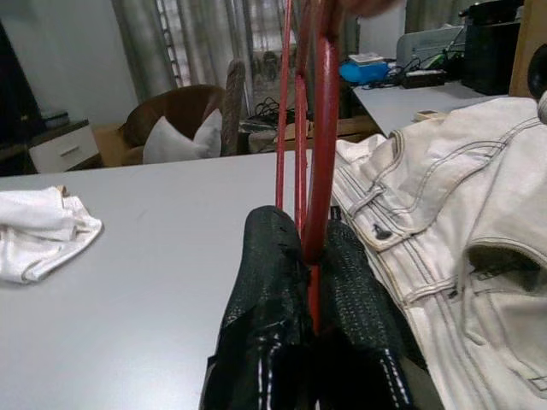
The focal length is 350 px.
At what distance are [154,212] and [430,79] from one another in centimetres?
103.9

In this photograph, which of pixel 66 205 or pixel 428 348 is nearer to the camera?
pixel 428 348

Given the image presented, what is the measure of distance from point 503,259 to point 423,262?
67mm

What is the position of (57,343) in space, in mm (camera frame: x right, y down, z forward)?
(-208, 136, 333)

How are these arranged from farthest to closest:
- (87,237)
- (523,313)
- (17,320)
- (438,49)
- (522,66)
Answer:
(438,49) → (522,66) → (87,237) → (17,320) → (523,313)

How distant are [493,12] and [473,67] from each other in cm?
14.3

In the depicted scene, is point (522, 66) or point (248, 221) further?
point (522, 66)

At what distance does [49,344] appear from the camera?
0.335 meters

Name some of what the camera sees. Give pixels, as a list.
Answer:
- red hanger [324, 129]

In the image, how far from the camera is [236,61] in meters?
1.334

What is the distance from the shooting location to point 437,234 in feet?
1.107

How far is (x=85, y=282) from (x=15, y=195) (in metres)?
0.263

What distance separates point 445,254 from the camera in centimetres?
31.8

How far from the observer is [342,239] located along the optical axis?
7.9 cm

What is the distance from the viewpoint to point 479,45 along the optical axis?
3.211 feet

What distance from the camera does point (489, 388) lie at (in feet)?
0.645

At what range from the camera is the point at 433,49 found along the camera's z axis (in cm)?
127.3

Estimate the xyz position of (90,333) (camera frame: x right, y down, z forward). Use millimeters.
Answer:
(-180, 129, 341)
